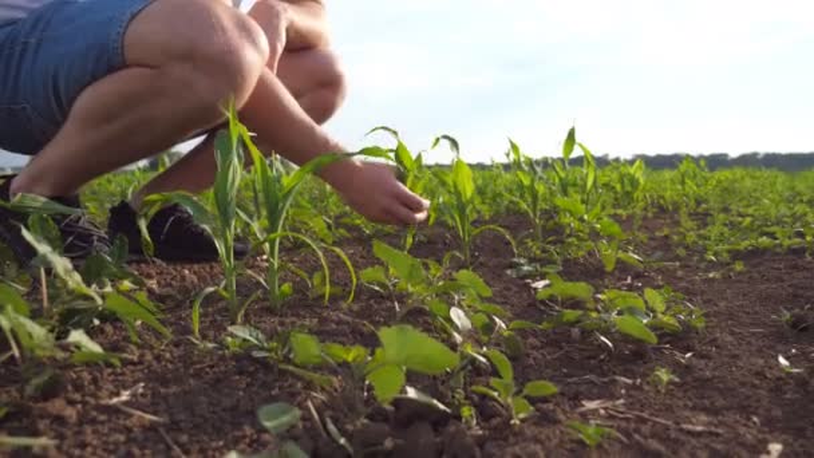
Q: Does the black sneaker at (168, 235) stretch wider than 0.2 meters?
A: No
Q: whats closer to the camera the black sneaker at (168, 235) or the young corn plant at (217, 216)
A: young corn plant
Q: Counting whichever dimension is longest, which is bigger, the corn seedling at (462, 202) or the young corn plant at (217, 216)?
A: young corn plant
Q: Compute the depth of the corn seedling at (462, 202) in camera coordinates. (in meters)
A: 2.0
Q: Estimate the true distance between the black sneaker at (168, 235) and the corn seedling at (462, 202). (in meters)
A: 0.5
